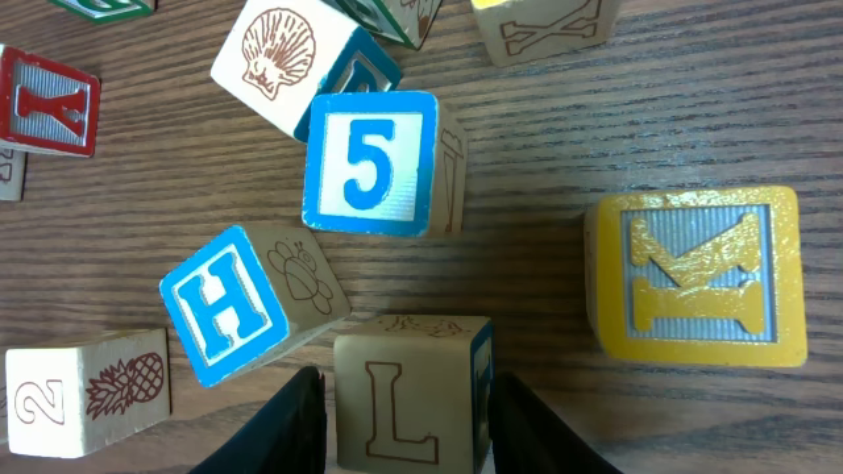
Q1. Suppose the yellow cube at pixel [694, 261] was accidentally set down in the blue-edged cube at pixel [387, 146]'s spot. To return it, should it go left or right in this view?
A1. right

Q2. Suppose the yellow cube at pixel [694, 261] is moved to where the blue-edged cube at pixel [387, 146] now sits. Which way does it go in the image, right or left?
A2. left

